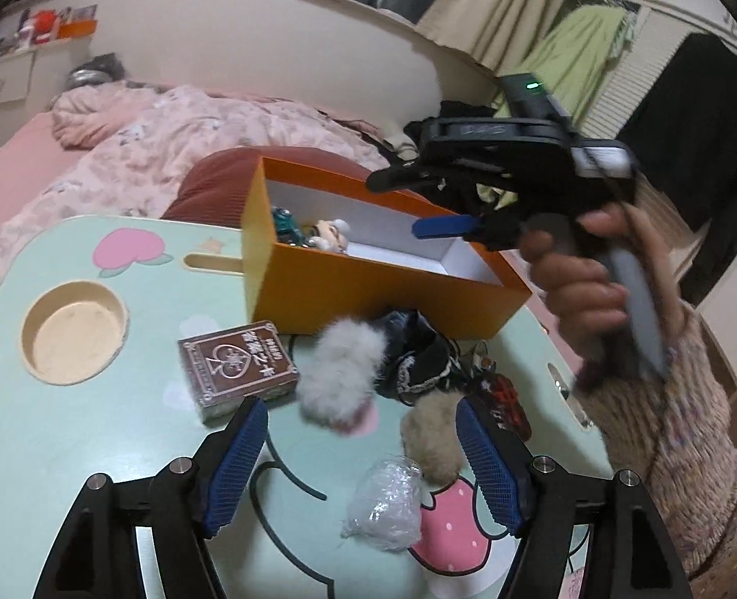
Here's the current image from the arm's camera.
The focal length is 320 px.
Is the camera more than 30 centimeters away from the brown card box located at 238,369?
no
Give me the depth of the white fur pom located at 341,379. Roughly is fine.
16 centimeters
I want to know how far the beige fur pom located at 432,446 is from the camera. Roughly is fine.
16 centimeters
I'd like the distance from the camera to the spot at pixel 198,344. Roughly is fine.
15 centimeters
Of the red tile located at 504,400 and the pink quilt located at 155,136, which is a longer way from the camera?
the pink quilt
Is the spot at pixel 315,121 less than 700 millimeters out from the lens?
no
